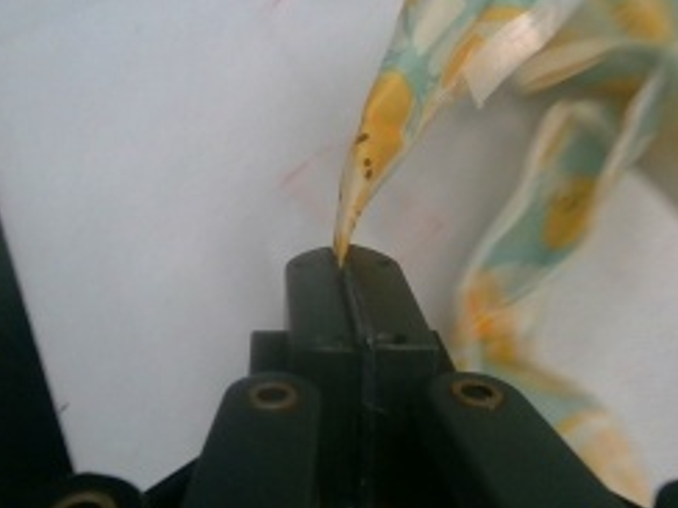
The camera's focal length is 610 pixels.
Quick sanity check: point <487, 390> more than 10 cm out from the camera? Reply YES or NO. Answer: NO
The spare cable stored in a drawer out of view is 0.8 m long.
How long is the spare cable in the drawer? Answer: 0.8 m
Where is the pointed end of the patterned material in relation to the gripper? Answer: It is pinched between the tips of the gripper's two black jaws.
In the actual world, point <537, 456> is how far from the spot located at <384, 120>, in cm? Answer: 7.6 cm
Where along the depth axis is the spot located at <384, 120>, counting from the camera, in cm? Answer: 12.2 cm
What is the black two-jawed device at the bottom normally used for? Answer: Gripping and holding objects
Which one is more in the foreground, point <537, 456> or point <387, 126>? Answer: point <537, 456>
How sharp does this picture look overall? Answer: Rather soft and slightly blurry
